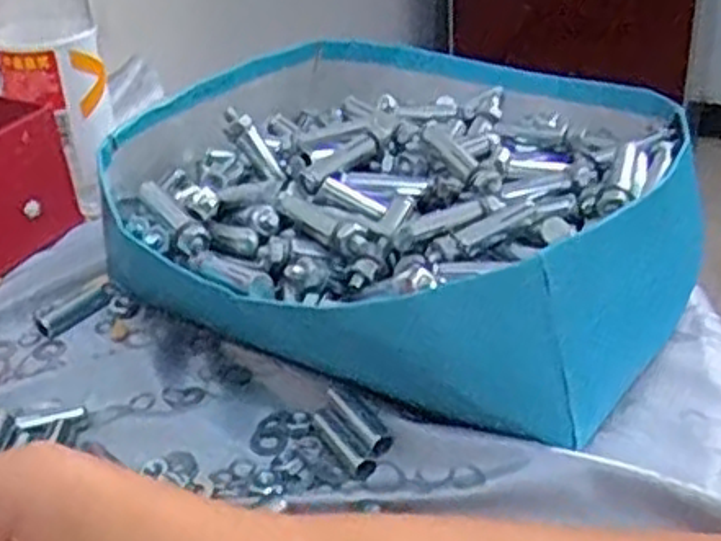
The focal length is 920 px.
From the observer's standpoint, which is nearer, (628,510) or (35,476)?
(35,476)

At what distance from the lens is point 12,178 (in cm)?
54.4

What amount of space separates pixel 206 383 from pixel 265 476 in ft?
0.252

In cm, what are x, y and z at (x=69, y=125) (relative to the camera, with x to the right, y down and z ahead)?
(-18.8, -9.4, 60.4)

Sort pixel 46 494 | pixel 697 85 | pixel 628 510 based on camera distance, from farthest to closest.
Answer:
pixel 697 85 → pixel 628 510 → pixel 46 494

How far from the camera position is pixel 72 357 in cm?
47.0

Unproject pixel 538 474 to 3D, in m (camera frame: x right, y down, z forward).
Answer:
(0.072, 0.082, 0.366)

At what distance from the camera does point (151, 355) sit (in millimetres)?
465

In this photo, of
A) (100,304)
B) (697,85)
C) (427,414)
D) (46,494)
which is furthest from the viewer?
(697,85)

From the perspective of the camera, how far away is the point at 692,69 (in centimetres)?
240.0

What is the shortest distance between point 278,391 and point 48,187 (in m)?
0.222

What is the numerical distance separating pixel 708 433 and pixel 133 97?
522 mm

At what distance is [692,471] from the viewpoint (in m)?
0.384

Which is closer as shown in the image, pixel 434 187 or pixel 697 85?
pixel 434 187

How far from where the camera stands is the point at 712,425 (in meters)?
0.405

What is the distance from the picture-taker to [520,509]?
1.175 feet

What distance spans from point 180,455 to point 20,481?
0.191m

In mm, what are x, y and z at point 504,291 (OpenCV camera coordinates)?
(55, 8, 353)

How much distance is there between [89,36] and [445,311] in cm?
36.5

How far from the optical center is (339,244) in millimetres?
383

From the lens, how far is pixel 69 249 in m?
0.555

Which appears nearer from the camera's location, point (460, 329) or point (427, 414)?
point (460, 329)

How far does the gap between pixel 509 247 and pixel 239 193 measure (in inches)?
4.99
